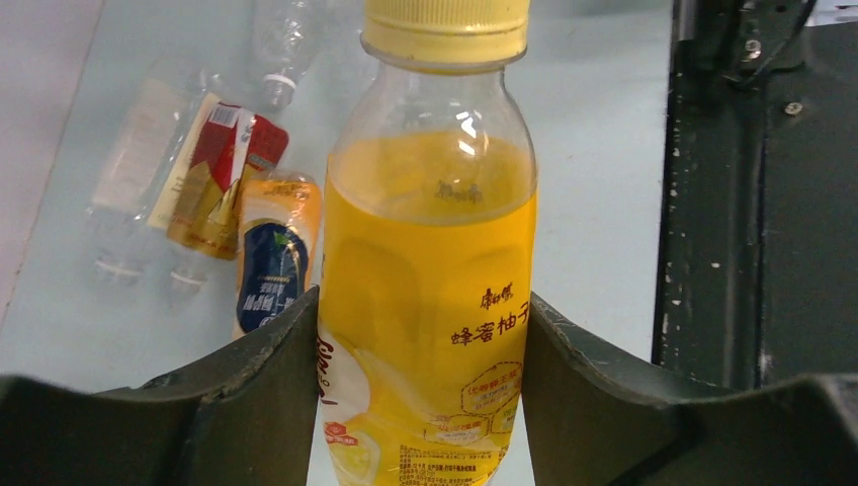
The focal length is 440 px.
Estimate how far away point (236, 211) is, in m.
0.398
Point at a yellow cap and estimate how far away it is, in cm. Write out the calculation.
Position in the image: (424, 30)
Opposite edges: (363, 32), (525, 32)
Span in the image = 525 - 363 = 162 px
True span ≈ 2.9 cm
Depth = focal length · true span / span in the image = 440 · 2.9 / 162 = 7.9 cm
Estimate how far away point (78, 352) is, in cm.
47.6
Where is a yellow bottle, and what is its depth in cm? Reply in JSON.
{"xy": [430, 184], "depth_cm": 8.7}
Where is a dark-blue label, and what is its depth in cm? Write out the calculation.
Position in the image: (275, 248)
Opposite edges: (243, 276), (304, 282)
Span in the image = √((304 - 243)² + (282 - 276)²) = 61 px
True span ≈ 5.0 cm
Depth = focal length · true span / span in the image = 440 · 5.0 / 61 = 36.1 cm
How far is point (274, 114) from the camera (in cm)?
46.2
